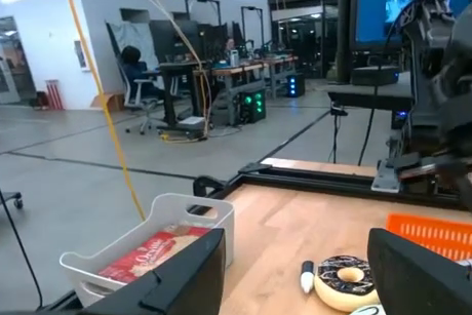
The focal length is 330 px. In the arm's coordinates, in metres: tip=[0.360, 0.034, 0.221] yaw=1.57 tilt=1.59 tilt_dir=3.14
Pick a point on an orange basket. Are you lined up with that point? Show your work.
Orange basket: at (460, 240)
Where the gripper would land if lowered vertically: below the picture
Gap right in the picture: about 0.243 m
Gap up in the picture: about 0.293 m
Picture right, in the arm's axes = (cos(yaw), sin(yaw)) = (cos(1.57), sin(1.57)) = (0.001, 1.000)
Picture up, in the arm's axes = (-sin(yaw), cos(yaw)) = (-1.000, 0.001)
Move = gap right * picture right + gap up * picture up = 0.243 * (0.001, 1.000) + 0.293 * (-1.000, 0.001) = (-0.293, 0.243) m
Goal = tip + move = (0.360, 0.034) + (-0.293, 0.243) = (0.067, 0.277) m
Distance to move = sqrt((-0.293)^2 + 0.243^2) = 0.381 m
Lined up (within 0.02 m)? 0.381 >= 0.02, so no
